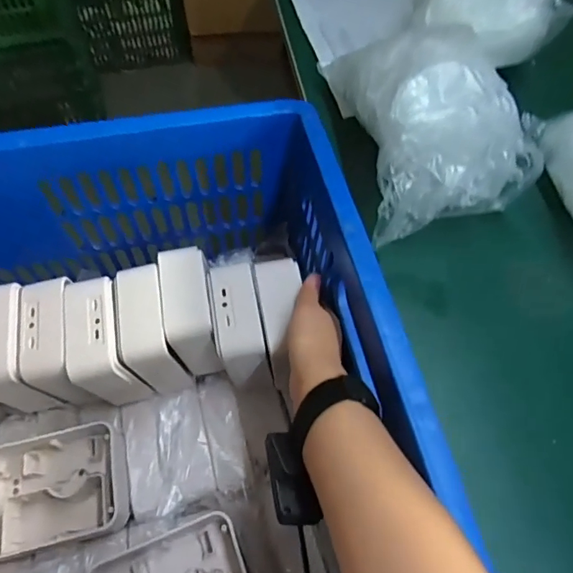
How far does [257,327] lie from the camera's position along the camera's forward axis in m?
0.42

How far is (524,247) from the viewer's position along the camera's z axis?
451mm

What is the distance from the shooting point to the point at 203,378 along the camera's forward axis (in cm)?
52.7

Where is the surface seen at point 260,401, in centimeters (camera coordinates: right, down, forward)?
(-2.8, 12.5, 50.5)

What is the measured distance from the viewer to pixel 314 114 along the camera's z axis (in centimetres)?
43.1

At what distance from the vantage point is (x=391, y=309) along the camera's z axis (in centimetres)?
33.2

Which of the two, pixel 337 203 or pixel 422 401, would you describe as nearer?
pixel 422 401

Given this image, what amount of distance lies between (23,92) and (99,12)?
0.47 m

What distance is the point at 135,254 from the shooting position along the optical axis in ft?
1.82

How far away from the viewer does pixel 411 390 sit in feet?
0.99

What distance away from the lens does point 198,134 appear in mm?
434

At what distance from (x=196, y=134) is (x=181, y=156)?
1.22 inches

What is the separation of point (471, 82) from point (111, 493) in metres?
0.48

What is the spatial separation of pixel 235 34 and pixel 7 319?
1455 mm

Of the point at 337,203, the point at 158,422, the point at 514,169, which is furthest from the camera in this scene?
the point at 158,422

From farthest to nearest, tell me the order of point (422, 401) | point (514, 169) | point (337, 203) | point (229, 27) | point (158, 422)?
point (229, 27)
point (158, 422)
point (514, 169)
point (337, 203)
point (422, 401)

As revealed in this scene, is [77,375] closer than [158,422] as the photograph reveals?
Yes

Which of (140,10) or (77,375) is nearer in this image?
(77,375)

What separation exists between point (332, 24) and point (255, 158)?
29.4 centimetres

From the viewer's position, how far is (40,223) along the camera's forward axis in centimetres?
49.0

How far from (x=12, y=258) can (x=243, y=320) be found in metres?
0.29

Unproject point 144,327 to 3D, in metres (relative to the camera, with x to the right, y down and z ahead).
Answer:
(-0.127, 0.036, 0.417)

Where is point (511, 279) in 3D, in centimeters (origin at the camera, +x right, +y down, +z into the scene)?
(21.5, -0.7, 44.5)
